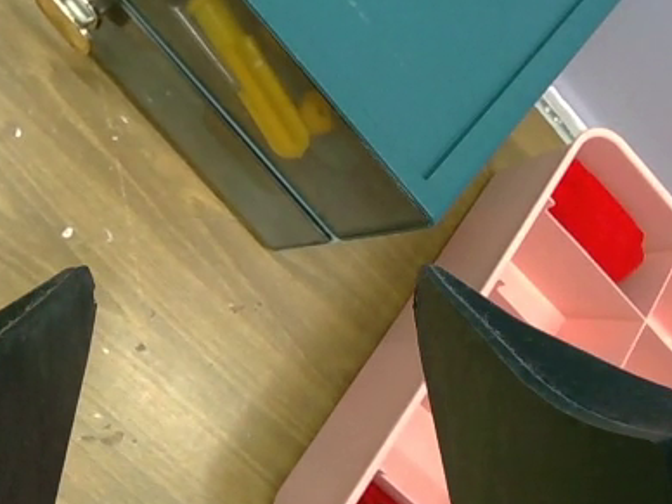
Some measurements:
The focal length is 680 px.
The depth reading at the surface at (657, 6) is 41.8 centimeters.
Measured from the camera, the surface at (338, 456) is 35.7 centimeters away.
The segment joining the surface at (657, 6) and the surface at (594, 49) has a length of 5.5 centimeters.
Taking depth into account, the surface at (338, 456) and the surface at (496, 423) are 27.0 centimeters apart.
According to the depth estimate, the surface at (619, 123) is 50.7 centimeters from the camera.
